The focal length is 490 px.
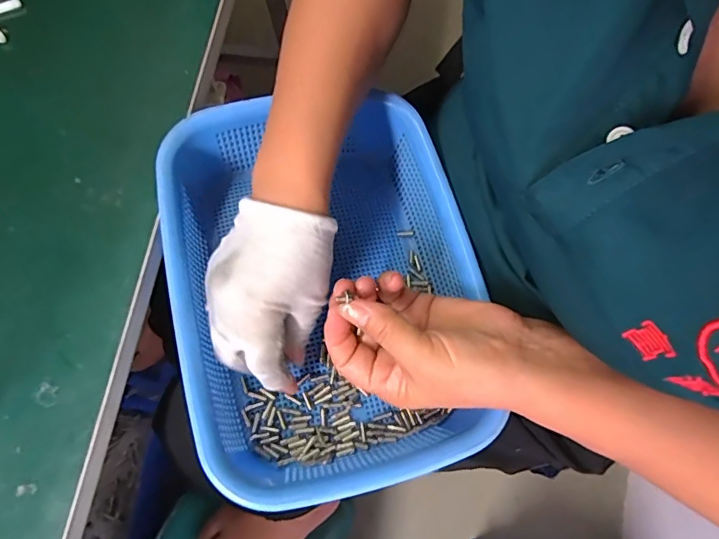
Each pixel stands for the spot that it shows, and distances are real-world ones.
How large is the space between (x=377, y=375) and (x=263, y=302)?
8.5cm

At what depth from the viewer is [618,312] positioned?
0.216 meters

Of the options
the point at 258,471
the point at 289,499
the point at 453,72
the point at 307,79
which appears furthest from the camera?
the point at 453,72

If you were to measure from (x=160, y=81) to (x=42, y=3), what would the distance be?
5.53 inches

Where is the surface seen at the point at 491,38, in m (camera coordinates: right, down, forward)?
(0.063, -0.110, 0.233)

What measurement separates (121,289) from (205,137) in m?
0.133

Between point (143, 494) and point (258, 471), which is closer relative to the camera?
point (258, 471)

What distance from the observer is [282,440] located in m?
0.361

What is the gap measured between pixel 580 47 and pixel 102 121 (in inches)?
13.48

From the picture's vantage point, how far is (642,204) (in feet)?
0.606

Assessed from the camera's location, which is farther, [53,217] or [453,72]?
[453,72]

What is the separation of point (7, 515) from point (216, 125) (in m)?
0.297

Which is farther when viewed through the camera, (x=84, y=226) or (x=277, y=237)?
(x=84, y=226)

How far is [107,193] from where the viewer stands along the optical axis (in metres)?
0.361

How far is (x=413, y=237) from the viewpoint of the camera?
426mm

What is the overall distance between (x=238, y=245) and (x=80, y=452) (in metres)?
0.168

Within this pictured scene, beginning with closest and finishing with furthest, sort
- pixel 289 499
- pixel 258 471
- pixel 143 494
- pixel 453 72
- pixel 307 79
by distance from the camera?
pixel 289 499
pixel 307 79
pixel 258 471
pixel 453 72
pixel 143 494

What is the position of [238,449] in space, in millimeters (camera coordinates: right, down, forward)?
(-88, 131, 356)

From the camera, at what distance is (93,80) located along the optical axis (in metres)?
0.390

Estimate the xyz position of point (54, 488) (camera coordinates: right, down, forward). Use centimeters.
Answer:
(-19.4, 13.9, 31.1)

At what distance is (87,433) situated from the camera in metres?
0.318

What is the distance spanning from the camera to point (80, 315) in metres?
0.340

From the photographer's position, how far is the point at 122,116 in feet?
1.256
